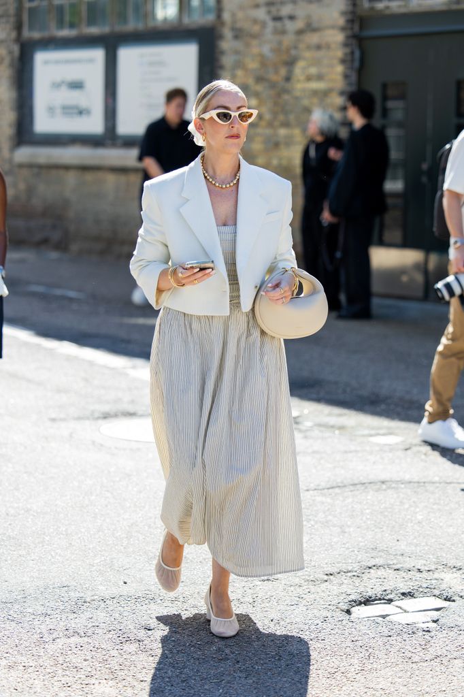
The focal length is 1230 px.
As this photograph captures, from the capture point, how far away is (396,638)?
4305 millimetres

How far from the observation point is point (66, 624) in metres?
4.38

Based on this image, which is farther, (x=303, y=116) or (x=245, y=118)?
(x=303, y=116)

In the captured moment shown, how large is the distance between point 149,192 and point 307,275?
67 centimetres

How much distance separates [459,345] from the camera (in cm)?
707

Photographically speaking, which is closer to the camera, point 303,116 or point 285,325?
point 285,325

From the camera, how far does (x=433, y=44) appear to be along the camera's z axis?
12.9 metres

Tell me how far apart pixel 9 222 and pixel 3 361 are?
35.0 feet

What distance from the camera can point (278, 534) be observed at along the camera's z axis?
438 cm

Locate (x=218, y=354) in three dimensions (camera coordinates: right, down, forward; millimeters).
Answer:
(-50, 23, 4438)

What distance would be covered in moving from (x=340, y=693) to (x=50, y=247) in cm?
1566

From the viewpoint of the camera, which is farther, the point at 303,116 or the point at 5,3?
the point at 5,3

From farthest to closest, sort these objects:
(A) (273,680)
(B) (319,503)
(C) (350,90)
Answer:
1. (C) (350,90)
2. (B) (319,503)
3. (A) (273,680)

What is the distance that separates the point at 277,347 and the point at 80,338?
247 inches

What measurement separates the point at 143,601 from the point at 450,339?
3101mm

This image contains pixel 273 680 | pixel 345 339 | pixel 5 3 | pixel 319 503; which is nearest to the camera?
pixel 273 680

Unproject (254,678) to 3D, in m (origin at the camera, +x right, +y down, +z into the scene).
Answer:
(0.07, 1.08, 4.00)

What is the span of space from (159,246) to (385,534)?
177 cm

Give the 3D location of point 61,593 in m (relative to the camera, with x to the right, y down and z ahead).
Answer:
(-0.65, 0.93, 4.68)

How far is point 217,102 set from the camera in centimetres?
435

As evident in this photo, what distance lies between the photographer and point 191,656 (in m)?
4.17

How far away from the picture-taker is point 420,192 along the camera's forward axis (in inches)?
518

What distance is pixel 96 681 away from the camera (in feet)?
12.9
